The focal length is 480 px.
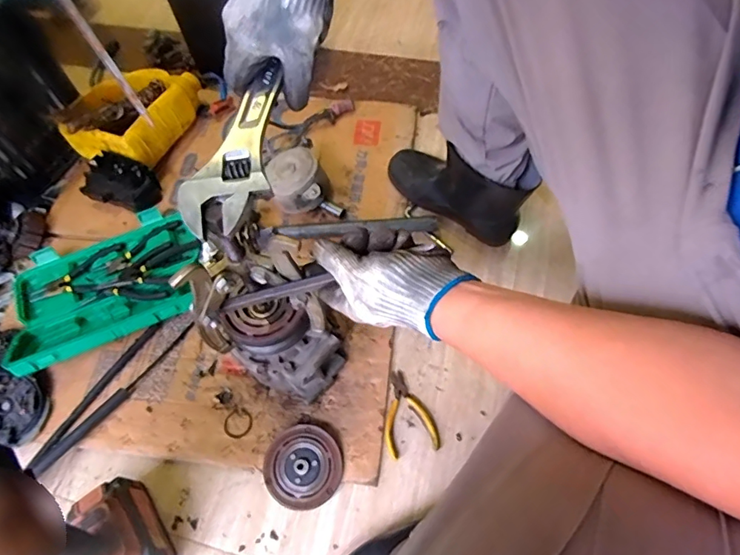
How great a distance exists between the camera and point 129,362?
716 mm

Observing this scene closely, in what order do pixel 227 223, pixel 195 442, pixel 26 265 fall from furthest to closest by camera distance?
pixel 26 265
pixel 195 442
pixel 227 223

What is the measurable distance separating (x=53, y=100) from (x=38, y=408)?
559 mm

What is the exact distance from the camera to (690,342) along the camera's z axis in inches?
10.07

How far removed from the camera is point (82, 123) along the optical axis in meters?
0.816

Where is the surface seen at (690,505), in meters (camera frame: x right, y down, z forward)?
(0.155, 0.110, 0.235)

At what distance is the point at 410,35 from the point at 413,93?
0.213m

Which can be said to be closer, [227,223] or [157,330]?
[227,223]

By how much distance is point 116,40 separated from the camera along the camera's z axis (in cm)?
110.7

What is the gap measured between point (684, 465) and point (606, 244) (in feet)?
0.540

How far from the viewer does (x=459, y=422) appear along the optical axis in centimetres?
66.5

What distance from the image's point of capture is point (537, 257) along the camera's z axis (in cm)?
78.4

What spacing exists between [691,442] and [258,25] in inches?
15.90

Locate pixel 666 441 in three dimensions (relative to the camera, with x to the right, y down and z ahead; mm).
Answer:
(145, 80, 237)

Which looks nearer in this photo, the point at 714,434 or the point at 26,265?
the point at 714,434

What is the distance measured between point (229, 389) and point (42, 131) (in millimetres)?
610

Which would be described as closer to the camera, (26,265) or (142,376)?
(142,376)

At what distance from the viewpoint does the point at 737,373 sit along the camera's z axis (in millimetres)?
236

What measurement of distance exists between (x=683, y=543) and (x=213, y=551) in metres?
0.567

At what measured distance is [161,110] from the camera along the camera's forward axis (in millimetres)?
861

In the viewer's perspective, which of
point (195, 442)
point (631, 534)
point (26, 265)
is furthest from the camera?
point (26, 265)

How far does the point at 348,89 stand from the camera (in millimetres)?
1010

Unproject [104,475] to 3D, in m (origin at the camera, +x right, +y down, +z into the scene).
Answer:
(-0.363, 0.271, 0.657)
